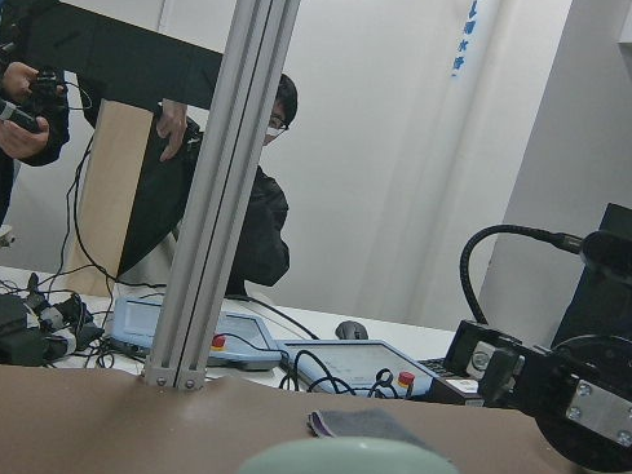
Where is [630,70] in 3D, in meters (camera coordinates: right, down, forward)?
(1.309, -0.696, 2.520)

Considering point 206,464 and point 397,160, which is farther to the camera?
point 397,160

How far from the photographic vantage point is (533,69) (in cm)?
241.2

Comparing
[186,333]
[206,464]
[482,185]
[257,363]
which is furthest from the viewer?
[482,185]

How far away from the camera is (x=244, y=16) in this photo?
634 millimetres

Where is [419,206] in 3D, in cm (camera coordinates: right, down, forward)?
(46.3, -13.9, 270.6)

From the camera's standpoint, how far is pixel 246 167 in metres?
0.662

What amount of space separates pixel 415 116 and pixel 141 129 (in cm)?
180.1

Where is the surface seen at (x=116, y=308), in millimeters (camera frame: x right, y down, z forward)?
(-368, 132, 1107)

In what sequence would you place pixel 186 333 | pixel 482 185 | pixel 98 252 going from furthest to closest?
pixel 482 185 > pixel 98 252 > pixel 186 333

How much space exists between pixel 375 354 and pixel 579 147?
67.03 inches

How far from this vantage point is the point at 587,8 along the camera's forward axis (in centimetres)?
234.3

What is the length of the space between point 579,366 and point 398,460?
0.813 feet

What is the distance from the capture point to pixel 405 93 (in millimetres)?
2704

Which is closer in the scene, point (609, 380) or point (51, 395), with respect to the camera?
point (609, 380)

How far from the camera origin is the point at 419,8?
8.624 feet

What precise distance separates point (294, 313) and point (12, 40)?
0.841 metres

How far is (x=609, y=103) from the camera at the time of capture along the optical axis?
2518 millimetres

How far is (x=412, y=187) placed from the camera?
9.215 feet

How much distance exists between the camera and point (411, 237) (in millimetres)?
2718

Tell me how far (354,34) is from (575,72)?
904 millimetres

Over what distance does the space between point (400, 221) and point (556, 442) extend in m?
2.488
